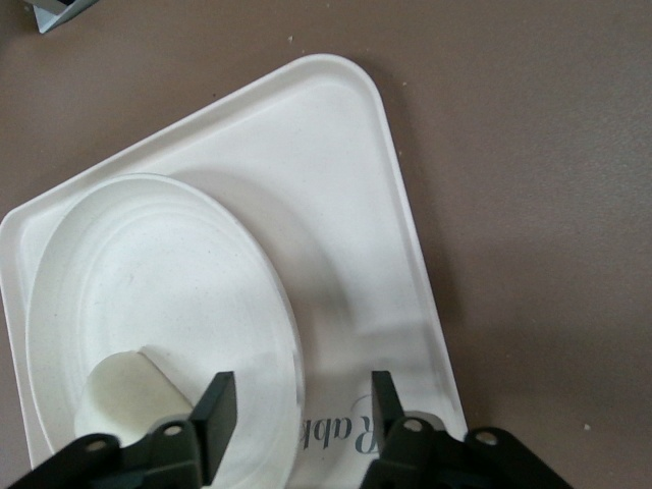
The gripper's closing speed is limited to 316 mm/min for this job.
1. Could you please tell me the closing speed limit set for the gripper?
316 mm/min
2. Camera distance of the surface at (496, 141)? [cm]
16.1 centimetres
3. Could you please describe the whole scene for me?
A white tray with rounded corners lies on a brown surface, with a round white plate on it and a pale, smooth object resting on the plate. Two black gripper fingers reach in from the bottom edge. A few tiny light specks are scattered on the brown surface.
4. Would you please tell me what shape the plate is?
The plate is round.
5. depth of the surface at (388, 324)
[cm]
17.9 centimetres
